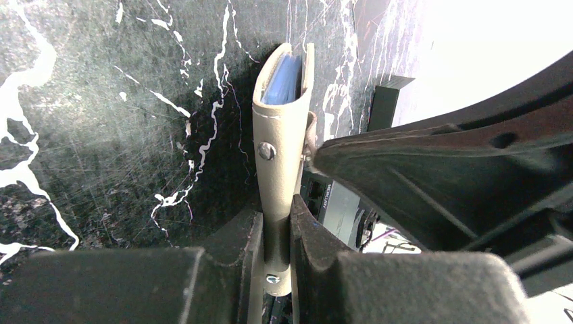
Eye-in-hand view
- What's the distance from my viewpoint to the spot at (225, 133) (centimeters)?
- Roughly 12.9cm.
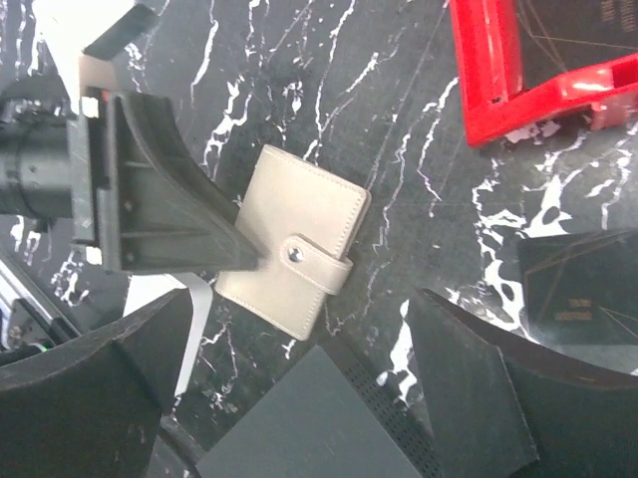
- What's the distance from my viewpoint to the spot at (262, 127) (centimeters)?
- Roughly 29.7cm.
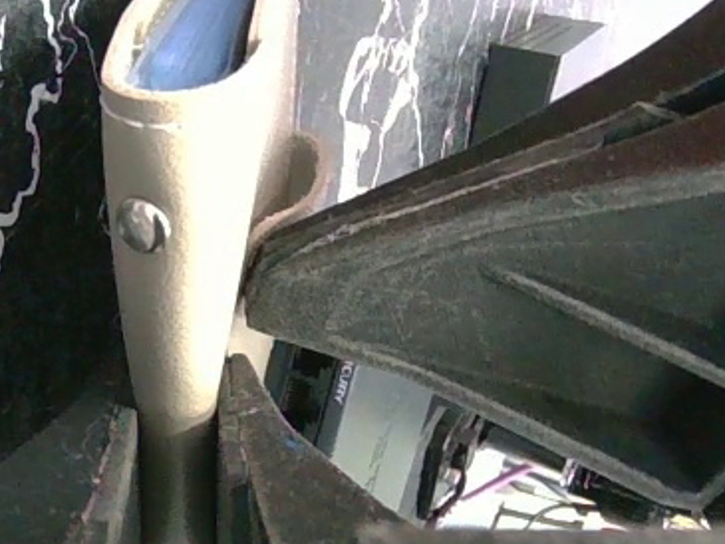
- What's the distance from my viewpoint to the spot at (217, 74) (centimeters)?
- Roughly 11.0cm.
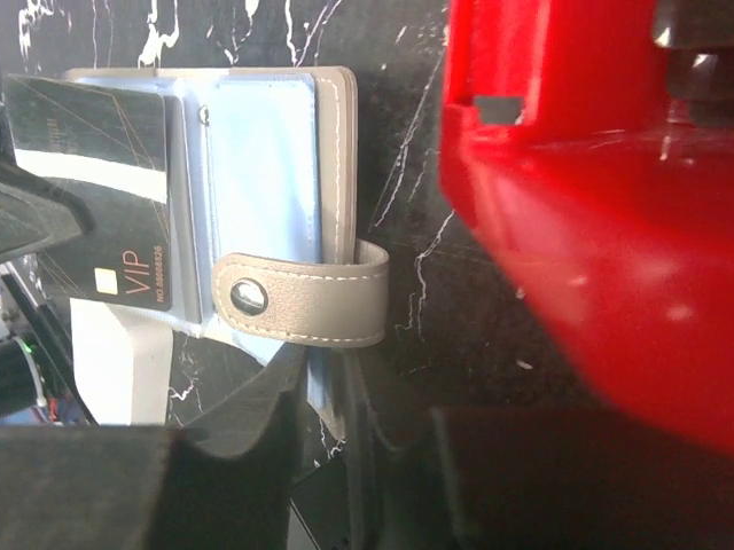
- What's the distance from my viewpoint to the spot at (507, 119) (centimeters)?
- Roughly 6.6cm.
